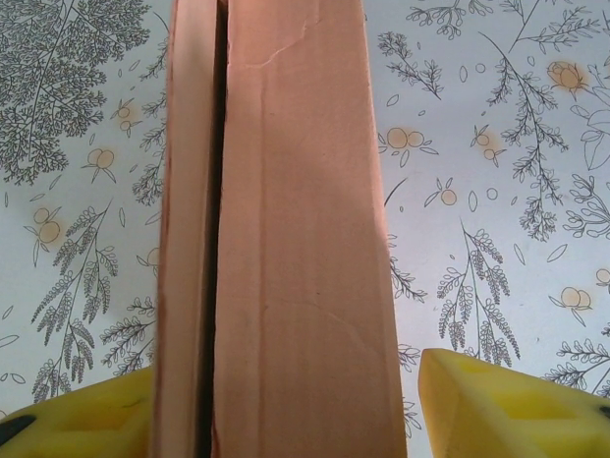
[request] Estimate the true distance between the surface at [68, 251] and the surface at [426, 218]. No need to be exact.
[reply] 18 cm.
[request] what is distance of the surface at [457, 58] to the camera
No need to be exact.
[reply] 22 cm.
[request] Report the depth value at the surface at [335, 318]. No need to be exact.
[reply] 8 cm.
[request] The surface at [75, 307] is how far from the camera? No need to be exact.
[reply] 19 cm.
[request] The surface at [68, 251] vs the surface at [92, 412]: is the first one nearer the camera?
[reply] No.
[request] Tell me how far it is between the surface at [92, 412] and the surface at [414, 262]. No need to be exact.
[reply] 15 cm.
